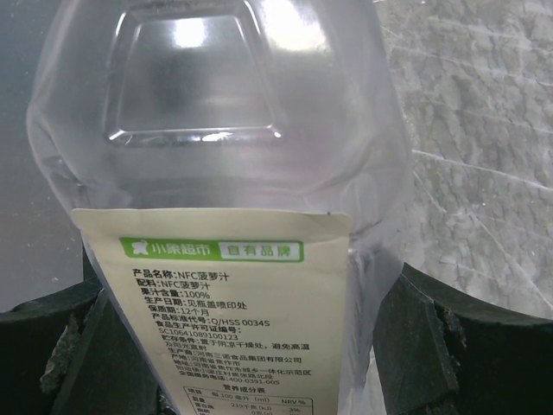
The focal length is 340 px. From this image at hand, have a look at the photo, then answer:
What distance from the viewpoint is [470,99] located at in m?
0.258

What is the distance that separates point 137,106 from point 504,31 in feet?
1.009

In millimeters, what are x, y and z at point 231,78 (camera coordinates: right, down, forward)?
(-45, -111, 295)

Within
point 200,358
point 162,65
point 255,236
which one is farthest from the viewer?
point 162,65

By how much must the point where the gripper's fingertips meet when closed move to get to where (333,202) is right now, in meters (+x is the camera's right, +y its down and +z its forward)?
(0.045, -0.021, 0.121)

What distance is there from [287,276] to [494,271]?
0.240 m

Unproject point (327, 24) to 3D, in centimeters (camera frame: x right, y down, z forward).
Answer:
(3.8, -15.1, 28.2)

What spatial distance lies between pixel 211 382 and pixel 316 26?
0.281m

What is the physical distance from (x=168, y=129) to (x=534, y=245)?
0.306 metres

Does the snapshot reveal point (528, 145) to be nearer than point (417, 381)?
No

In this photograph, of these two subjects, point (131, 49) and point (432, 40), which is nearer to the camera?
point (432, 40)

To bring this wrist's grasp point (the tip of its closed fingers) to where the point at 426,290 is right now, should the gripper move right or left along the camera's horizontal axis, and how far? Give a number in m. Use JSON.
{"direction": "right", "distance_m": 0.043}

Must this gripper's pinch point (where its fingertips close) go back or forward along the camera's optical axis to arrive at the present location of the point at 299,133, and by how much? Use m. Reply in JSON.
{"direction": "forward", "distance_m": 0.133}

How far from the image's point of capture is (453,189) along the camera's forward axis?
256 mm

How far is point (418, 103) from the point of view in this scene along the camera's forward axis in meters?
0.264

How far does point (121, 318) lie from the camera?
0.084 metres

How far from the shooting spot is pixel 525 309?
0.242 meters

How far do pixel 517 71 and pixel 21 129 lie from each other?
44.0 cm

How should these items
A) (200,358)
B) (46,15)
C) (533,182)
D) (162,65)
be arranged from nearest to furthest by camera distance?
(200,358) < (533,182) < (162,65) < (46,15)

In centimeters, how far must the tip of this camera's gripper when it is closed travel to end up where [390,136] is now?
16.6

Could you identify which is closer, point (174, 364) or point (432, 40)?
point (174, 364)

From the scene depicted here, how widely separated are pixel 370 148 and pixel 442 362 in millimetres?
222

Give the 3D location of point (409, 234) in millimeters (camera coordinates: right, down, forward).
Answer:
(97, 22, 259)

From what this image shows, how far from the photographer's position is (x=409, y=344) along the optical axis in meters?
0.084

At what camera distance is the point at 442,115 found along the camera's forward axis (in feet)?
0.855

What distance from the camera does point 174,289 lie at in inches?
2.85

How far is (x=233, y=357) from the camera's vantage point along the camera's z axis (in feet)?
0.264
